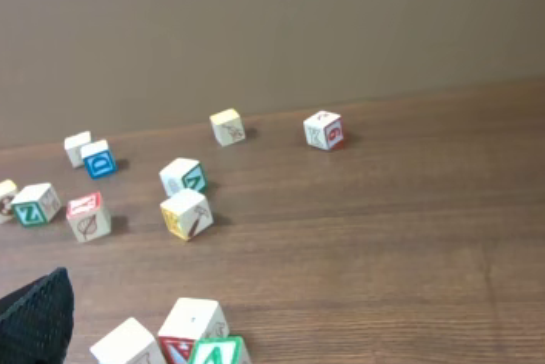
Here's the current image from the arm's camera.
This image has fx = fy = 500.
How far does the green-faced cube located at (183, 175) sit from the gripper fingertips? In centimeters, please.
About 40.8 centimeters from the green-faced cube located at (183, 175).
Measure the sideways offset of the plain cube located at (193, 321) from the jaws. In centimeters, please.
From here, 7.6 centimeters to the left.
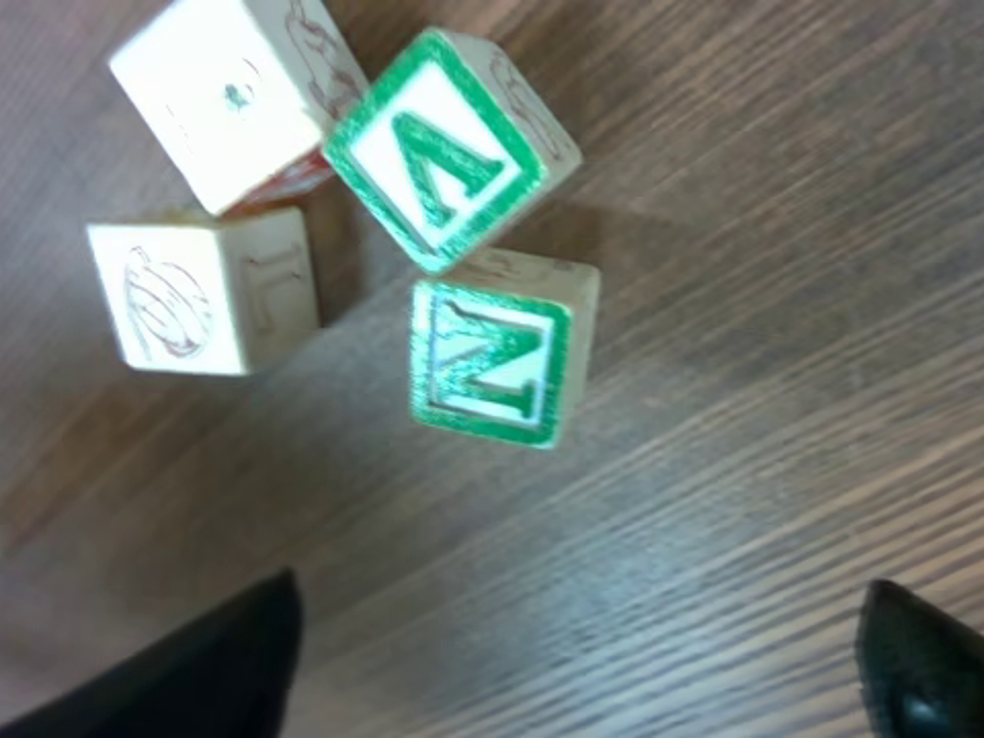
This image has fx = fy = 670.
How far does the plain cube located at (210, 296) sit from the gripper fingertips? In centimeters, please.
About 9.3 centimeters from the plain cube located at (210, 296).
